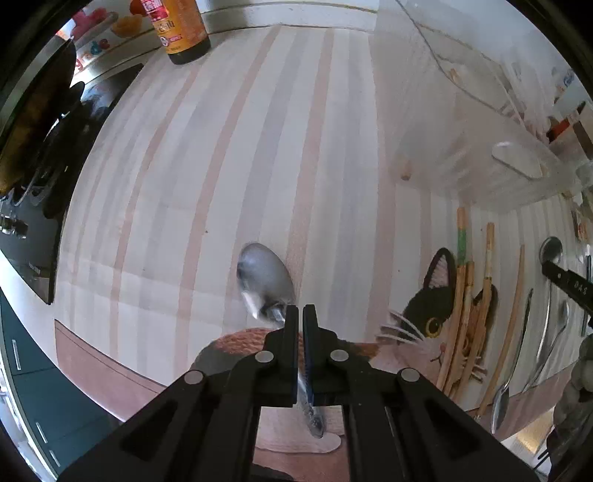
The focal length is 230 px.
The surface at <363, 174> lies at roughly 17.3 centimetres from the camera.
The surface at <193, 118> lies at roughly 17.8 centimetres from the camera.
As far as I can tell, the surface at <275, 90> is 18.3 centimetres from the camera.
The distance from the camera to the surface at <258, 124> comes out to 17.7 centimetres.
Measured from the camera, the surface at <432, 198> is 17.3 centimetres away.
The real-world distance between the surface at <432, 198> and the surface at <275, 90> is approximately 18.0 centimetres.
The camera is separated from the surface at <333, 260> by 16.4 centimetres.
